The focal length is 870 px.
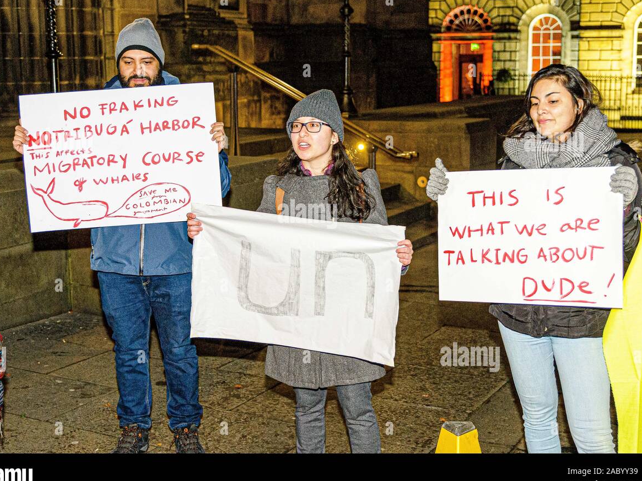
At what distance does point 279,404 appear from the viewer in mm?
5555

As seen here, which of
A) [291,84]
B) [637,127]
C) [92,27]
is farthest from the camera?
[637,127]

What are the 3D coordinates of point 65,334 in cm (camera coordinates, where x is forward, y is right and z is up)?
(695, -206, -76)

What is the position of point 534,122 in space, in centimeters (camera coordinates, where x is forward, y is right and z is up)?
(369, 90, 50)

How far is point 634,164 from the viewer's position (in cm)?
359

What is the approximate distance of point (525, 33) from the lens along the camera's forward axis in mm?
38675

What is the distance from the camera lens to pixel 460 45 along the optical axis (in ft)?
132

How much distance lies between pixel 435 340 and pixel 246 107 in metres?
9.58

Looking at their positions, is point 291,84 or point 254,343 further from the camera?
point 291,84

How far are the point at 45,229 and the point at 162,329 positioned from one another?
2.63 ft

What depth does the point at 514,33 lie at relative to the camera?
38605 millimetres

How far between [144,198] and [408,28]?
56.8 feet

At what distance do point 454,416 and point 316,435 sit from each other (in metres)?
1.75

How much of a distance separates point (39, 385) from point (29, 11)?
8.33 m

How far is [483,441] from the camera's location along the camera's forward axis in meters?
4.97

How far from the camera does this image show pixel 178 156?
441 centimetres

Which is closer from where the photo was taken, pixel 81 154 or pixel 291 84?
pixel 81 154

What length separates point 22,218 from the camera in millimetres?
6920

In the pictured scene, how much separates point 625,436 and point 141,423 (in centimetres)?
244

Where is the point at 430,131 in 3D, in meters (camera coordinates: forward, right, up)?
(11.84, 1.49, 1.49)

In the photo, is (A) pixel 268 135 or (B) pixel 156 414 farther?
(A) pixel 268 135

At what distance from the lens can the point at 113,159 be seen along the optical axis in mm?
4441
